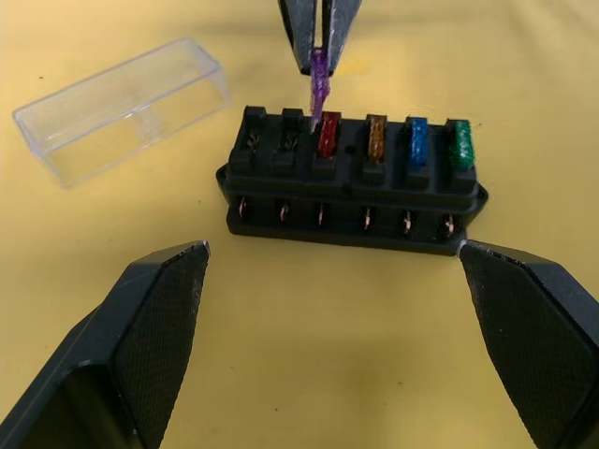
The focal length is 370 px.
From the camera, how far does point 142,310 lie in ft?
0.210

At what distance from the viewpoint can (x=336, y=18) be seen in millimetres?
105

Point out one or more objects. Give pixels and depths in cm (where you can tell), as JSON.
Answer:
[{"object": "purple fuse", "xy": [320, 88], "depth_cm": 11.0}, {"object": "black fuse box", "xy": [350, 183], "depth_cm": 14.1}, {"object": "clear cover", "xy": [123, 107]}]

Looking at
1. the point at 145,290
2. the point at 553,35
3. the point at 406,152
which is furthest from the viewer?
the point at 553,35

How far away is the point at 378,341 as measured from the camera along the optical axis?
133 mm

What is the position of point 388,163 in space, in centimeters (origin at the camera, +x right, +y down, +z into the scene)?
(3.6, -2.4, 14.5)

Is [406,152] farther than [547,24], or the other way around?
[547,24]

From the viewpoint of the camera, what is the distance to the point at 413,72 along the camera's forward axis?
21.4cm

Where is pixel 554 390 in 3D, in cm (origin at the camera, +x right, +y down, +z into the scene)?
(4.5, 2.9, 6.4)

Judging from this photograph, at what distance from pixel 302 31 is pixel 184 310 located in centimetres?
8.3

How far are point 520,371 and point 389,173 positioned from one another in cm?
8.6

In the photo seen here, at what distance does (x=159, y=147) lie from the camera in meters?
0.186

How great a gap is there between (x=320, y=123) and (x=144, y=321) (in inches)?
4.30

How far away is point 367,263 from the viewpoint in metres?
0.155

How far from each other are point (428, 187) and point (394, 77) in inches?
4.01

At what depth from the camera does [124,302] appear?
65mm

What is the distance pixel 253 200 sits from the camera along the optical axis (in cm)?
15.4

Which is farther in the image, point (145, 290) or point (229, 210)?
point (229, 210)
